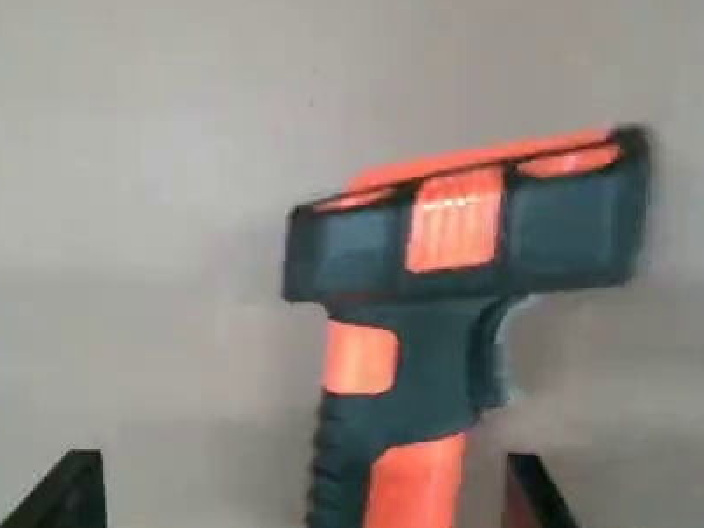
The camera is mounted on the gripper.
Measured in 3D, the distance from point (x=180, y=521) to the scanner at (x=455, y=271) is 0.16 metres.
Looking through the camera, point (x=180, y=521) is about 0.26 metres away.
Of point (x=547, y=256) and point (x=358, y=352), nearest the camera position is point (x=547, y=256).
